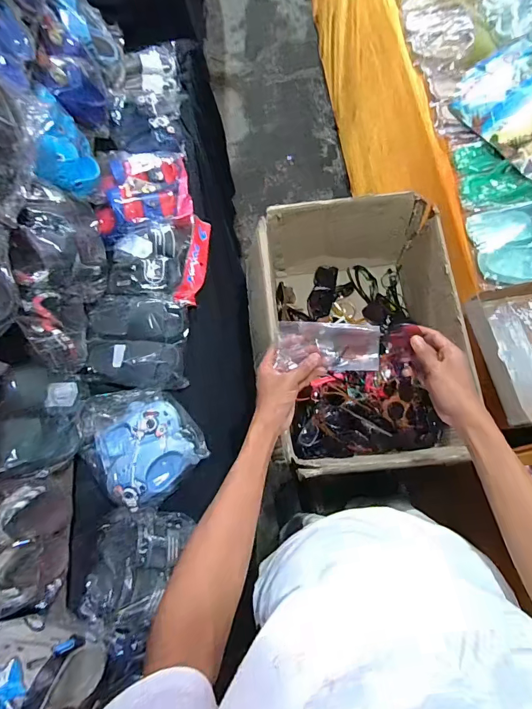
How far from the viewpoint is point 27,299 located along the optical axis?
2.054 feet

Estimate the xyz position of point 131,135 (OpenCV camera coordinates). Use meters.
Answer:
(-0.308, -0.514, 0.899)

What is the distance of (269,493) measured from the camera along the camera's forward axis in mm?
1294

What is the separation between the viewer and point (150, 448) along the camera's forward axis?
66.4 centimetres

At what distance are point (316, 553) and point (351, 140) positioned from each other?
1.41m

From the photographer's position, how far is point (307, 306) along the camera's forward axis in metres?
0.99

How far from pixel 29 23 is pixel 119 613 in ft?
2.88

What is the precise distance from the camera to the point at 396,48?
959 mm

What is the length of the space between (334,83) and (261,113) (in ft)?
1.14

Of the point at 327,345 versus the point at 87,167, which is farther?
the point at 87,167

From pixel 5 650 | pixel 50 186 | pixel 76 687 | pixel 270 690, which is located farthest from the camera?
pixel 50 186

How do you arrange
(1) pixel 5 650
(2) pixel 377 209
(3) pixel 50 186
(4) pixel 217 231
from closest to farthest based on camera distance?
(1) pixel 5 650 → (3) pixel 50 186 → (2) pixel 377 209 → (4) pixel 217 231

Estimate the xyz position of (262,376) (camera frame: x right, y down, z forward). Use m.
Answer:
(-0.002, 0.027, 0.567)

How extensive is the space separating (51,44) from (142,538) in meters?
0.87

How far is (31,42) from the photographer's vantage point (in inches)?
22.36

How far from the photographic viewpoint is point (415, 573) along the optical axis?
411mm

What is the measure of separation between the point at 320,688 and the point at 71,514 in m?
0.49

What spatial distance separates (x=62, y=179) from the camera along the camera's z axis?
0.70 m

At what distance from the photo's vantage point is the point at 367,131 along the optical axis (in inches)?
48.94

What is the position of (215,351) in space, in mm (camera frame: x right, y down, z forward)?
(-127, -16, 1062)

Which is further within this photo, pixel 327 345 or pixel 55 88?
pixel 55 88

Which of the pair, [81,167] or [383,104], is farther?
[383,104]

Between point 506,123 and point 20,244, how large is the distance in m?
0.99
